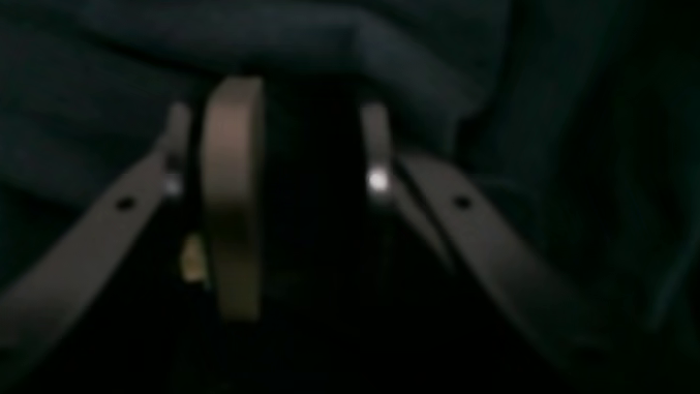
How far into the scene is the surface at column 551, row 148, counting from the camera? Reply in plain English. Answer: Looking through the camera, the surface at column 551, row 148 is about 0.110 m away.
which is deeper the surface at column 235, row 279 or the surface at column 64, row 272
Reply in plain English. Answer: Given the surface at column 235, row 279 and the surface at column 64, row 272, the farther one from the lens is the surface at column 235, row 279.
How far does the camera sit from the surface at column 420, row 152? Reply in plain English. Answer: The distance from the camera to the surface at column 420, row 152 is 0.095 m.
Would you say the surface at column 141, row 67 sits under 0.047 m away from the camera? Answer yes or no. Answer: no
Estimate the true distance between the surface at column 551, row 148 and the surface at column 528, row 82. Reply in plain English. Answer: The real-world distance between the surface at column 551, row 148 and the surface at column 528, row 82 is approximately 0.013 m.
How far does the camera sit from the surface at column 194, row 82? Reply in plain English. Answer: The estimated depth of the surface at column 194, row 82 from the camera is 0.111 m.
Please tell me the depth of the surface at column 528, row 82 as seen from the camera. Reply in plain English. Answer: The photo places the surface at column 528, row 82 at a depth of 0.111 m.
